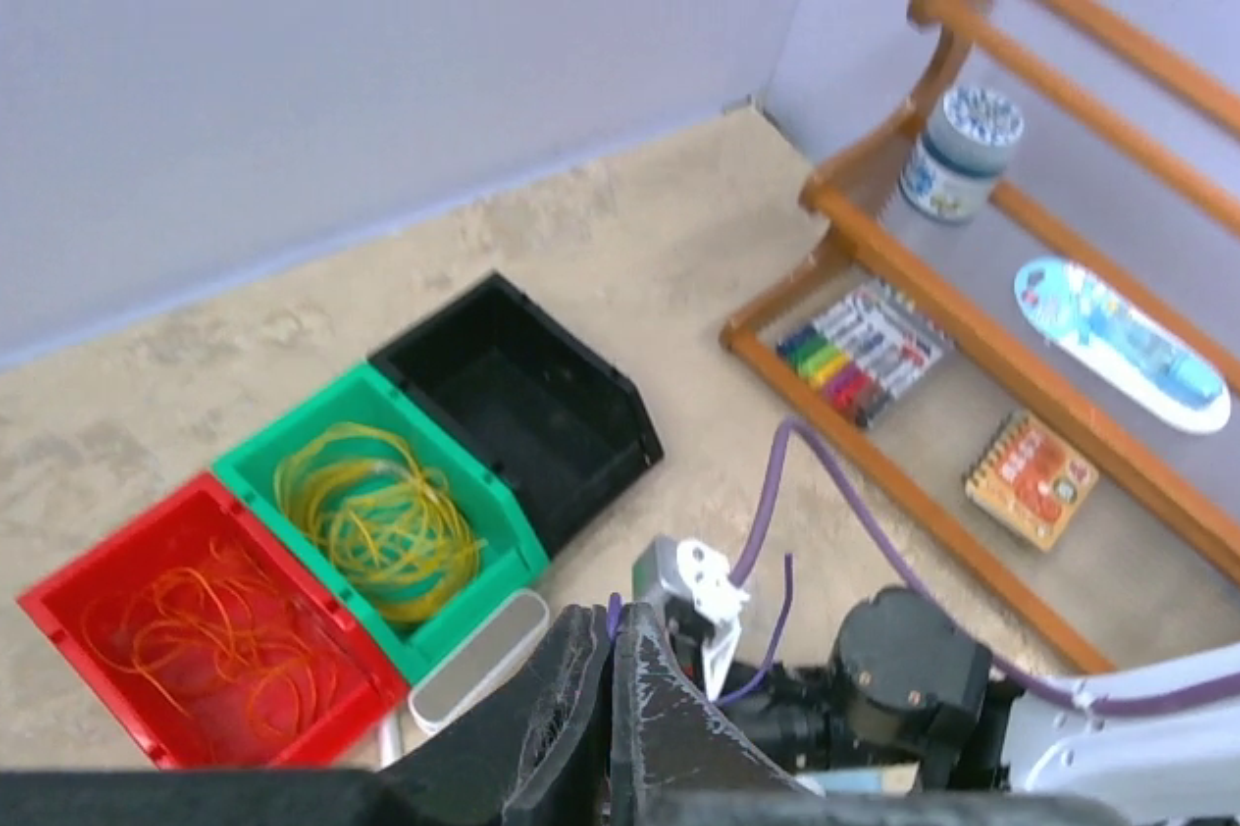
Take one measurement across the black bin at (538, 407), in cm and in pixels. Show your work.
Actual size ≈ 18.4 cm
Edges: (441, 308), (617, 498)
Size in pixels = √((617 - 441)² + (498 - 308)²) = 259 px
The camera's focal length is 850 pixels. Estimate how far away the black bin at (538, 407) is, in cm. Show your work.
Depth = focal length · actual size / size in pixels = 850 · 18.4 / 259 = 60.4 cm
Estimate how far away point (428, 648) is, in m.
0.52
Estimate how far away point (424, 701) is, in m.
0.51
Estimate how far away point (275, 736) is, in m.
0.51
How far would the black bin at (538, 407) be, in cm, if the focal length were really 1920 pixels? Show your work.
Depth = focal length · actual size / size in pixels = 1920 · 18.4 / 259 = 136.4 cm
